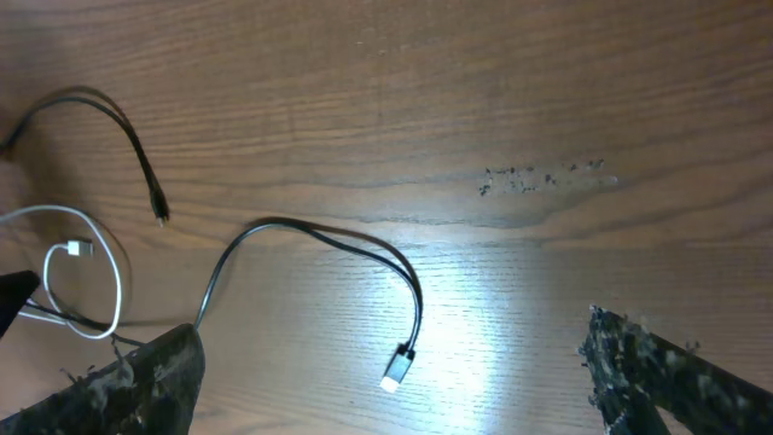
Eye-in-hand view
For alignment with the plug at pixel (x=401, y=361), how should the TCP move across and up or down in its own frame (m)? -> Right 0.014 m / down 0.164 m
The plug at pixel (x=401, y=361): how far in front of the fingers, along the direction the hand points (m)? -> 0.163 m
